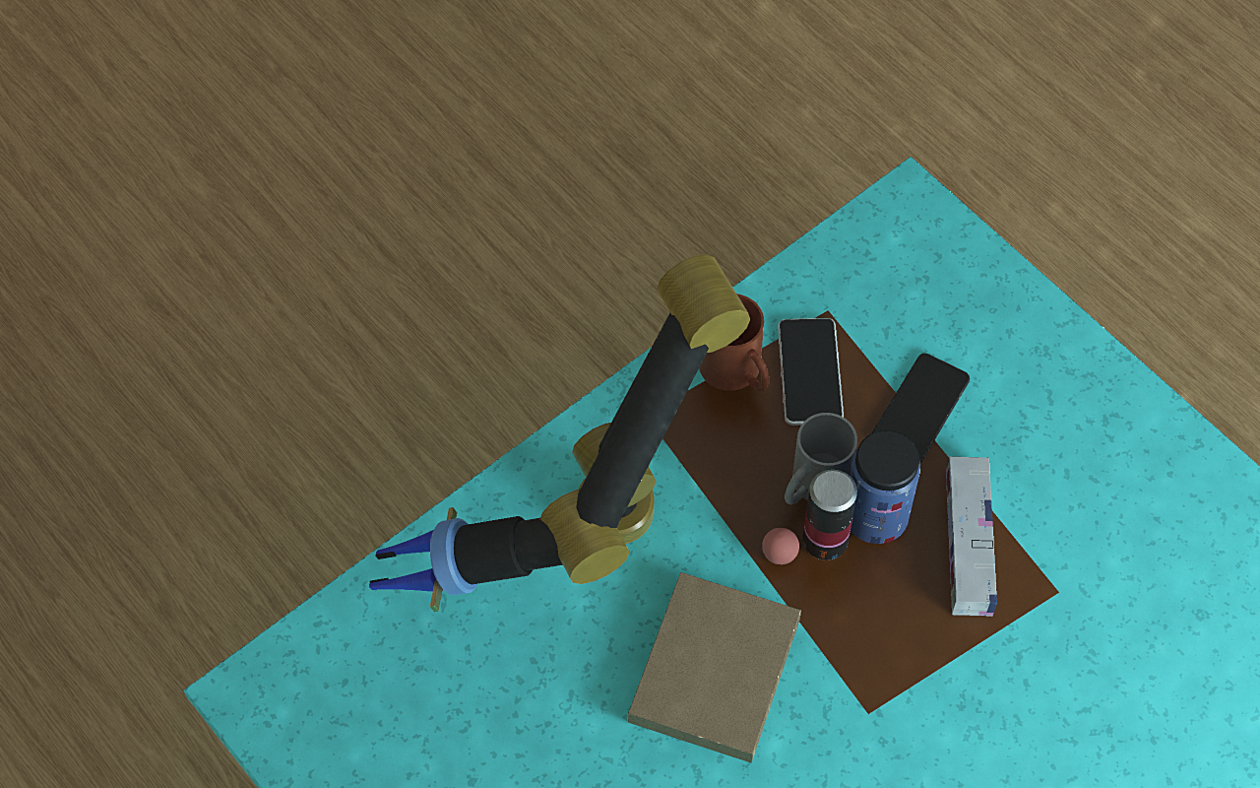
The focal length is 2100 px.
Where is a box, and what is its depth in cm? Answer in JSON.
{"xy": [971, 536], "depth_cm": 242.1}
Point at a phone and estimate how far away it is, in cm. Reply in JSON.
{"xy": [809, 368], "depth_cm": 256.7}
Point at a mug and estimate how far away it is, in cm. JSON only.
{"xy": [820, 451], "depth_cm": 251.0}
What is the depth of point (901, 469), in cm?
233.9
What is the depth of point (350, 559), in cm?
311.8
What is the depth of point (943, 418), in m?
2.53
